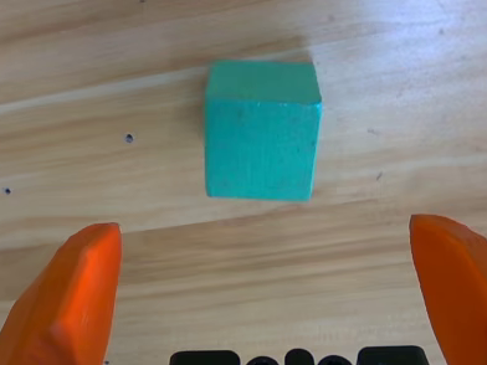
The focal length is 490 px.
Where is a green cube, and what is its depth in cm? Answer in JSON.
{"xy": [263, 106], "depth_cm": 16.4}
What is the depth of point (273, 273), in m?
0.265
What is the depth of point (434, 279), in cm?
12.5
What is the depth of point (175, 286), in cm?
27.4
